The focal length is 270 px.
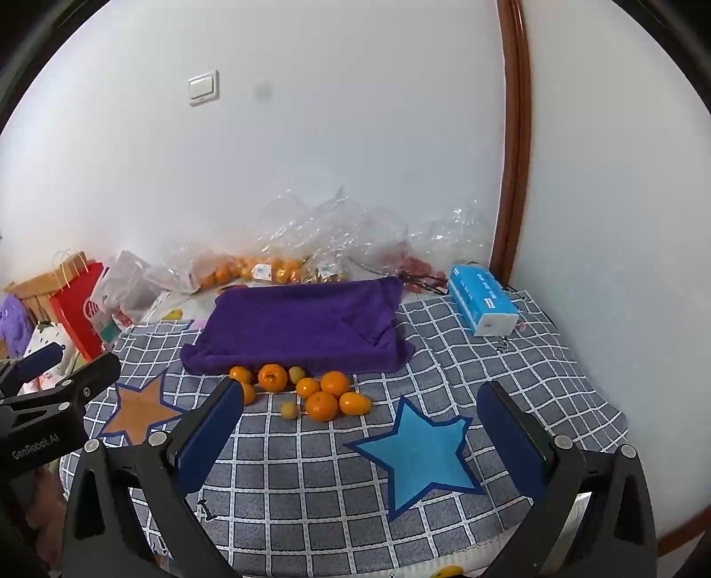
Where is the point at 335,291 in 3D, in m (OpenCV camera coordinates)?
(-0.052, -0.023, 0.560)

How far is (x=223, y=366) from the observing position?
1.242 feet

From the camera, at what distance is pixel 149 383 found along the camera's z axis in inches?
13.92

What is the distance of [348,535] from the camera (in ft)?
0.69

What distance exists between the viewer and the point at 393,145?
57.9 cm

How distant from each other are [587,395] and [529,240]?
0.43 metres

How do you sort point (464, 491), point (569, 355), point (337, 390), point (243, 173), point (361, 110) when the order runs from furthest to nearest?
point (243, 173) > point (361, 110) > point (569, 355) > point (337, 390) > point (464, 491)

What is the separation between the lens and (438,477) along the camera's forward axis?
26.4cm

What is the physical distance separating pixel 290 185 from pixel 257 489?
0.63 m

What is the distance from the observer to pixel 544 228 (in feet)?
1.77

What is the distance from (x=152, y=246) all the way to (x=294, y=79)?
0.63m

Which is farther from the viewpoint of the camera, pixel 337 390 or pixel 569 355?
pixel 569 355

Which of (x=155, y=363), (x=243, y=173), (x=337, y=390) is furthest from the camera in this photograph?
(x=243, y=173)

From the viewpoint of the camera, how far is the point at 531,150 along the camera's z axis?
0.52 meters

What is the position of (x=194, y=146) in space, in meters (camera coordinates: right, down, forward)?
(-0.428, -0.403, 0.523)

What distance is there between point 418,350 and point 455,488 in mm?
230

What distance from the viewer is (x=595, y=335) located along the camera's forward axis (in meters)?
0.39

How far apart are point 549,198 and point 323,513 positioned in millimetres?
730

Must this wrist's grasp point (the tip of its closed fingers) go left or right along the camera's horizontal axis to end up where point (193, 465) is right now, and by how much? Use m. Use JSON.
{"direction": "left", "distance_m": 0.054}

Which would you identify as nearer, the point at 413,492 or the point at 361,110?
the point at 413,492

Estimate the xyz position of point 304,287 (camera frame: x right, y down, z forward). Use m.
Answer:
(-0.115, -0.032, 0.555)

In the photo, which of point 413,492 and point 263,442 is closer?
point 413,492

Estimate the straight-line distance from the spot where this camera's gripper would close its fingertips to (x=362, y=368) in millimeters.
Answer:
280

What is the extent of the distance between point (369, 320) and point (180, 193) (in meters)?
0.61

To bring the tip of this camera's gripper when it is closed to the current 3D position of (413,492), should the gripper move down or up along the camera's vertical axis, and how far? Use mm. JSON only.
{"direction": "down", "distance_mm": 178}

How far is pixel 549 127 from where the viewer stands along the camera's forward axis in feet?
1.40

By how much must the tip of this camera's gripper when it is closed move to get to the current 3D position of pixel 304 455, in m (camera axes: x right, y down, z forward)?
(-0.068, 0.147, 0.159)
